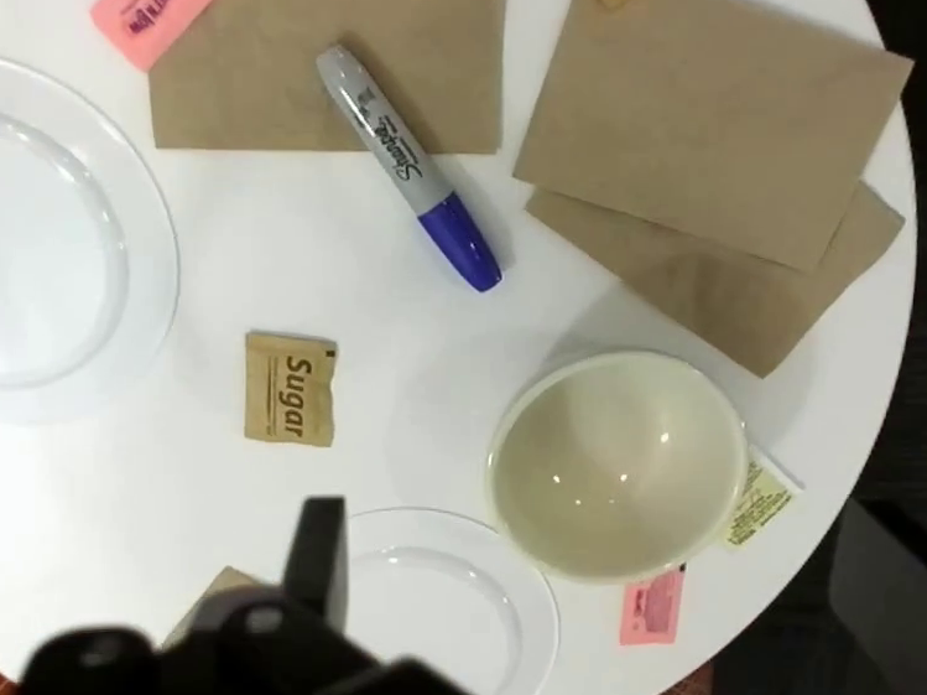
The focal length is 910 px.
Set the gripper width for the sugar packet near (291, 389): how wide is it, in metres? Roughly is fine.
It's about 0.05 m across.

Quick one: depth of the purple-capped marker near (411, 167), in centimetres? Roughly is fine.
43 cm or so.

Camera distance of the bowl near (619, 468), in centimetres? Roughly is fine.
The camera is 52 cm from the bowl near (619, 468).

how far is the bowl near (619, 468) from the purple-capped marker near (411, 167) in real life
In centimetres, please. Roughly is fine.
approx 21 cm

